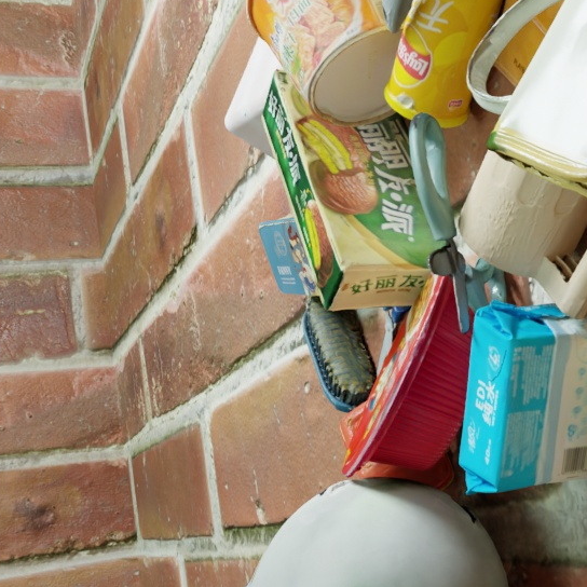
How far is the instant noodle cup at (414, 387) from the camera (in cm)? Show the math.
Opposite edges: (452, 287), (343, 474)
True size parallel to the image plane ≈ 17.3 cm
Size in the image = √((452 − 343)² + (474 − 287)²) = 216 px
Focal length ≈ 990 px
Distance from the camera = focal length × true size ÷ size in the image = 990 × 17.3 ÷ 216 = 79.3 cm
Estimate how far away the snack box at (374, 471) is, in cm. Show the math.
Opposite edges: (340, 435), (448, 448)
True size parallel to the image plane ≈ 9.9 cm
Size in the image = √((448 − 340)² + (448 − 435)²) = 109 px
Distance from the camera = focal length × true size ÷ size in the image = 990 × 9.9 ÷ 109 = 89.9 cm
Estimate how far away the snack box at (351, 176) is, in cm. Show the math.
Opposite edges: (279, 70), (352, 310)
True size parallel to the image plane ≈ 22.8 cm
Size in the image = √((352 − 279)² + (310 − 70)²) = 251 px
Distance from the camera = focal length × true size ÷ size in the image = 990 × 22.8 ÷ 251 = 89.9 cm
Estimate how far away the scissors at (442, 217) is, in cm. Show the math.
Opposite edges: (410, 120), (487, 305)
True size parallel to the image plane ≈ 14.4 cm
Size in the image = √((487 − 410)² + (305 − 120)²) = 200 px
Distance from the camera = focal length × true size ÷ size in the image = 990 × 14.4 ÷ 200 = 71.3 cm
